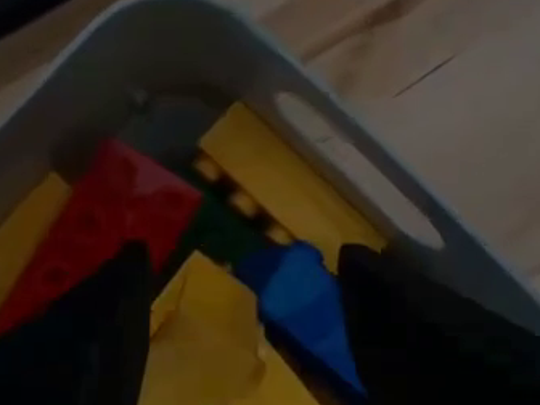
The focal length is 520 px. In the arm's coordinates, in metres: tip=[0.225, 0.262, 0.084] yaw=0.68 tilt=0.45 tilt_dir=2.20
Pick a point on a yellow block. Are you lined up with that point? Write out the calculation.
Yellow block: pixel (201, 352)
Going straight down, the gripper lands at: (239, 261)
Error right in the picture ≈ -0.011 m
Error up in the picture ≈ -0.021 m
Picture right, in the arm's axes = (cos(yaw), sin(yaw)) = (cos(0.68), sin(0.68)) = (0.778, 0.629)
Picture up, in the arm's axes = (-sin(yaw), cos(yaw)) = (-0.629, 0.778)
Move = error right × picture right + error up × picture up = -0.011 × (0.778, 0.629) + (-0.021) × (-0.629, 0.778) = (0.005, -0.023) m
New position = tip + move = (0.225, 0.262) + (0.005, -0.023) = (0.230, 0.239) m
Length of the move = √(0.005² + (-0.023)²) = 0.024 m
Lined up (within 0.02 m)? 0.024 ≥ 0.02, so no
